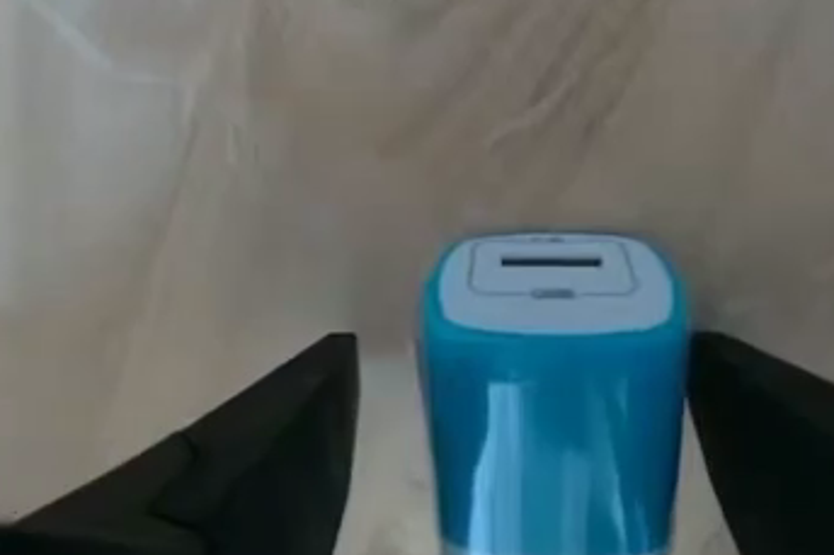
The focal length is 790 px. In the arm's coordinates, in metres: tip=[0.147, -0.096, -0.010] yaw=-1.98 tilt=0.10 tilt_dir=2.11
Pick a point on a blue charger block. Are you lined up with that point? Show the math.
Blue charger block: at (558, 413)
Going straight down, the gripper lands at: (522, 358)
Offset right in the image ≈ 0.003 m
Offset up in the image ≈ 0.011 m (measured parallel to the ground, though from here the point appears below the landing spot)
Image right, in the arm's axes = (cos(yaw), sin(yaw)) = (cos(-1.98), sin(-1.98)) = (-0.398, -0.917)
Image up, in the arm's axes = (-sin(yaw), cos(yaw)) = (0.917, -0.398)
Move = offset right × image right + offset up × image up = 0.003 × (-0.398, -0.917) + 0.011 × (0.917, -0.398) = (0.009, -0.007) m
Goal = tip + move = (0.147, -0.096) + (0.009, -0.007) = (0.156, -0.103) m
Distance to move = √(0.009² + (-0.007)²) = 0.011 m
Lined up (within 0.02 m)? 0.011 < 0.02, so yes
